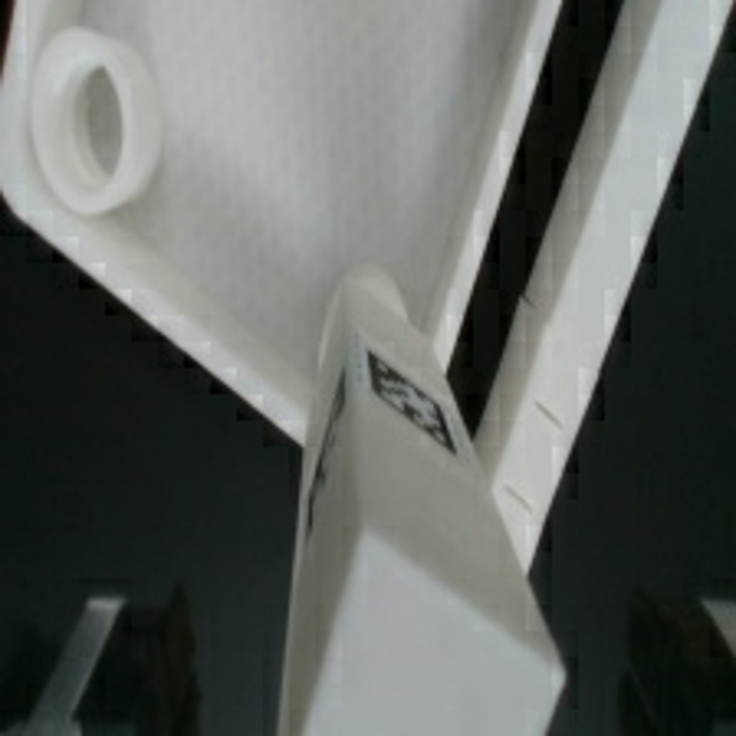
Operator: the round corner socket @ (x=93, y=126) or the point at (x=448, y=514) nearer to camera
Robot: point at (x=448, y=514)
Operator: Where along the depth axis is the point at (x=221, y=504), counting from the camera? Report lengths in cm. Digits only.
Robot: 21.6
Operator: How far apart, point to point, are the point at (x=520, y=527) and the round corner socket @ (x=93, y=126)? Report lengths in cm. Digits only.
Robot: 17.4
